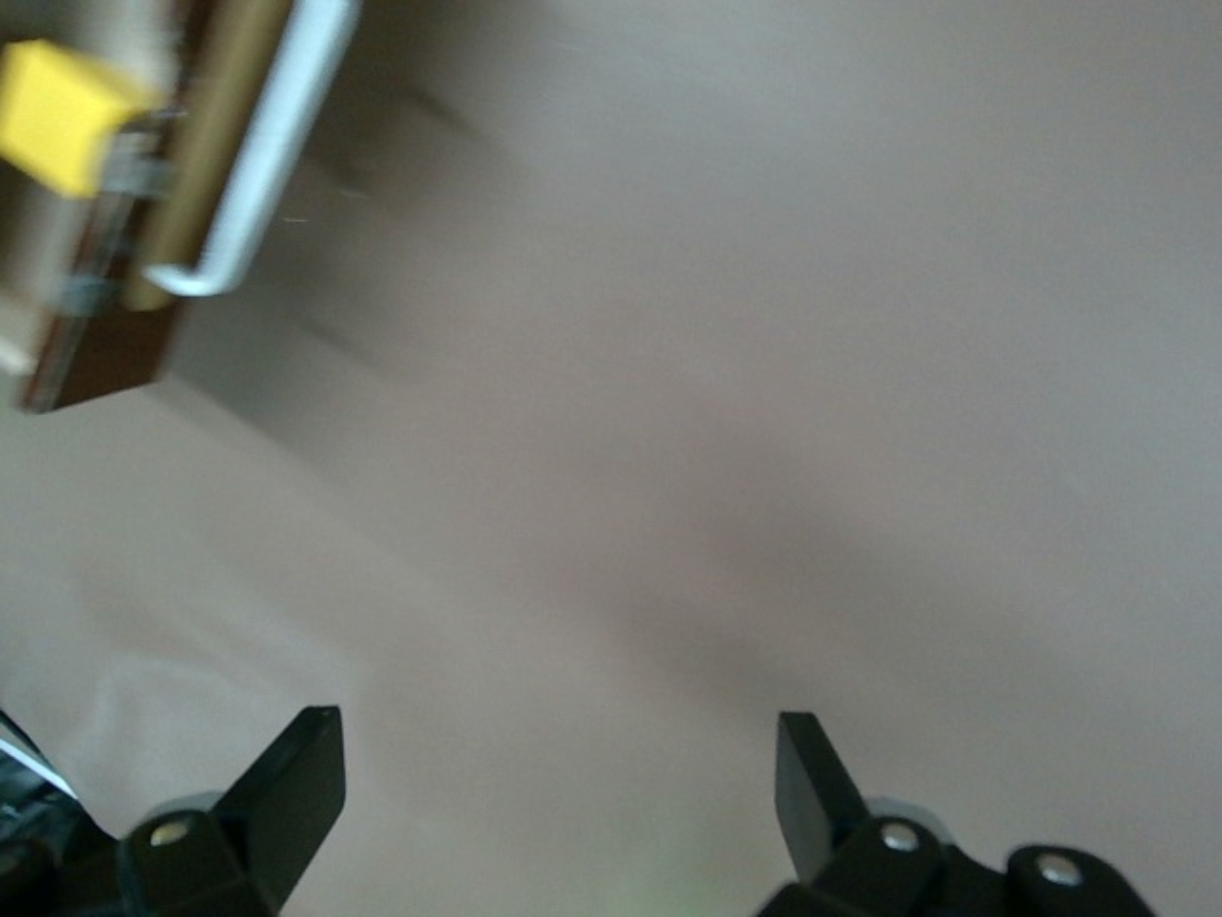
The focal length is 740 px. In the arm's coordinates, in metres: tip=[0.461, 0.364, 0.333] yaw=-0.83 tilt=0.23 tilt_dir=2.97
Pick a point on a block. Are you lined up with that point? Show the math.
Block: at (69, 111)
Where the gripper would land: (692, 415)
Error right in the picture ≈ -0.264 m
Error up in the picture ≈ 0.168 m
Picture right, in the arm's axes = (cos(yaw), sin(yaw)) = (cos(-0.83), sin(-0.83)) = (0.675, -0.738)
Picture up, in the arm's axes = (-sin(yaw), cos(yaw)) = (0.738, 0.675)
Move = error right × picture right + error up × picture up = -0.264 × (0.675, -0.738) + 0.168 × (0.738, 0.675) = (-0.054, 0.308) m
New position = tip + move = (0.461, 0.364) + (-0.054, 0.308) = (0.407, 0.672) m
Length of the move = √((-0.054)² + 0.308²) = 0.313 m
Lined up (within 0.02 m)? 0.313 ≥ 0.02, so no
